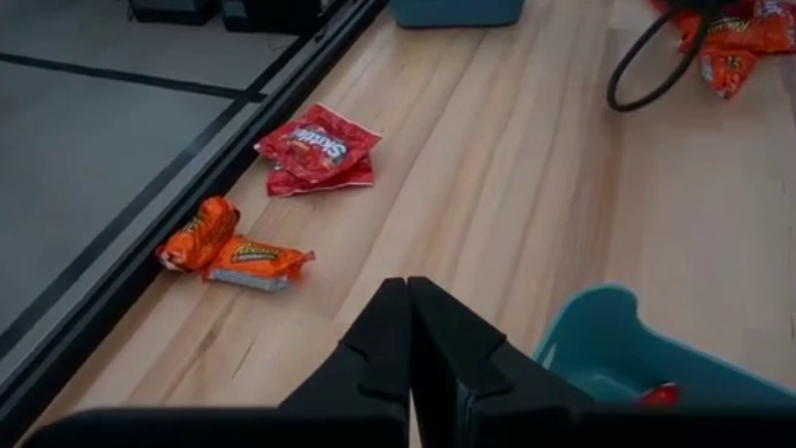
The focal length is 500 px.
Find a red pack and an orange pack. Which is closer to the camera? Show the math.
Red pack: at (317, 144), depth: about 38.2 cm
Orange pack: at (256, 265), depth: about 30.8 cm
Comparison: 30.8 < 38.2
Closer: orange pack
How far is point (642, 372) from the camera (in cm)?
23.3
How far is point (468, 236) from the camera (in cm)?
33.0
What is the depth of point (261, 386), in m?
0.273
